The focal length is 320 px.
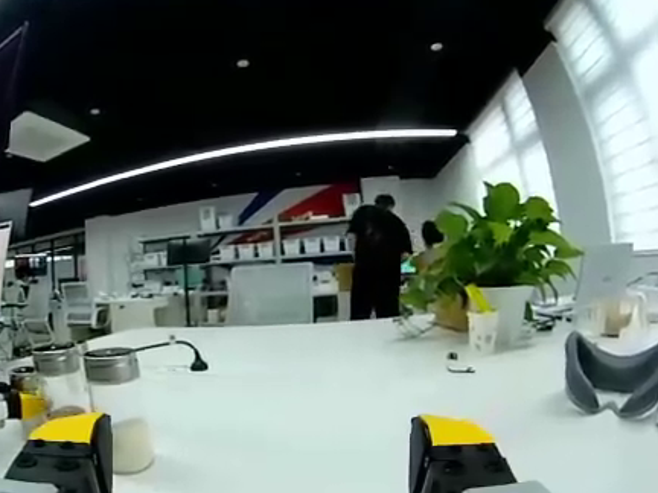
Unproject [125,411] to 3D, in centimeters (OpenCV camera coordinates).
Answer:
(-17.8, 14.9, 21.9)

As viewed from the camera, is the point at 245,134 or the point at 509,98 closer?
the point at 509,98

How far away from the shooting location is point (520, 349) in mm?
582

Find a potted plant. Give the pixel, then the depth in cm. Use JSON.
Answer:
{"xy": [497, 256], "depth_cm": 63.7}

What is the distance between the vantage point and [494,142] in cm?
328.1

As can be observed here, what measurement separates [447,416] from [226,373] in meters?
0.420

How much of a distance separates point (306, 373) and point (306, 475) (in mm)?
333

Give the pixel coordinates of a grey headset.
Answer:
(610,375)

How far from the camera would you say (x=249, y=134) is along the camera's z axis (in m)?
3.662

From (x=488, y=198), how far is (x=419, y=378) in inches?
17.50

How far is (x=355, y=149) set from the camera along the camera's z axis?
4741 millimetres

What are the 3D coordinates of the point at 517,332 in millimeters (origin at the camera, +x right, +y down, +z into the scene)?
(439, 179, 627)

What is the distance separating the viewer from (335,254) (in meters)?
5.240

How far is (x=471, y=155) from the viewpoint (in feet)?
13.026

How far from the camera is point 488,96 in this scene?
3076mm

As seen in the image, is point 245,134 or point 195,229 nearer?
point 245,134

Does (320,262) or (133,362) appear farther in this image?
(320,262)

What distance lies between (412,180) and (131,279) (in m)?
5.107

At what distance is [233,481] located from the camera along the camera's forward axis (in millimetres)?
222

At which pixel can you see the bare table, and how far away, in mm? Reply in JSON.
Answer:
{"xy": [282, 413], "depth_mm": 388}
